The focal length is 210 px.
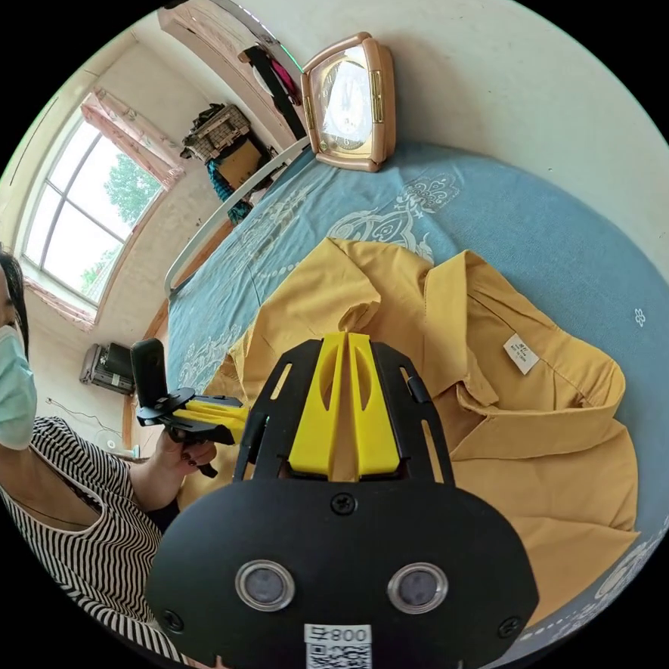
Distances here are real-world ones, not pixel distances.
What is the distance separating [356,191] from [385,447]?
2.117 feet

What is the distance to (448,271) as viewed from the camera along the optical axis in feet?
0.81

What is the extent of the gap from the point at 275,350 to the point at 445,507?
0.39 m

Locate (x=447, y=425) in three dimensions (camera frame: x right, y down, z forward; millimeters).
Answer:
(141, 112, 227)

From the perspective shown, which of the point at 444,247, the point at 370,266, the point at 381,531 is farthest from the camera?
the point at 370,266

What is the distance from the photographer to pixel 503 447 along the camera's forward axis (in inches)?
6.43

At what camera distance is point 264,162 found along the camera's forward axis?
78.87 inches

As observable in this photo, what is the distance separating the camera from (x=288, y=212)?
0.67 metres

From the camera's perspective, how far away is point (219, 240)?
300.9 centimetres

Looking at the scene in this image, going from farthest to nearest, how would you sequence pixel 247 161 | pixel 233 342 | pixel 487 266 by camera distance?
pixel 247 161 → pixel 233 342 → pixel 487 266

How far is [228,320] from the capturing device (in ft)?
1.92

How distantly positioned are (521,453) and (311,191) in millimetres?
864

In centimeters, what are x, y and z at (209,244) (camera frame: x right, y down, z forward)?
(-206.8, -148.9, 302.3)

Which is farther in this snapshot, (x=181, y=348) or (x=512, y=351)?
(x=181, y=348)

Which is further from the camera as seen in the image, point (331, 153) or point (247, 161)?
point (247, 161)

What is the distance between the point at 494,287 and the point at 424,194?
0.938ft

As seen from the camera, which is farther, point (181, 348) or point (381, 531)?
point (181, 348)

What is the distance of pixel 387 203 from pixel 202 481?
811 mm

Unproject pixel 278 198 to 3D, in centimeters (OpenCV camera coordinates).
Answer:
(-24.1, -57.4, 78.5)

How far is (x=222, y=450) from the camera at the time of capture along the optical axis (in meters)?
0.40

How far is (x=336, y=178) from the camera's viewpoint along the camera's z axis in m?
0.62

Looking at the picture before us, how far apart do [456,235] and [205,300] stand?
2.704ft

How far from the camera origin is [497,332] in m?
0.23
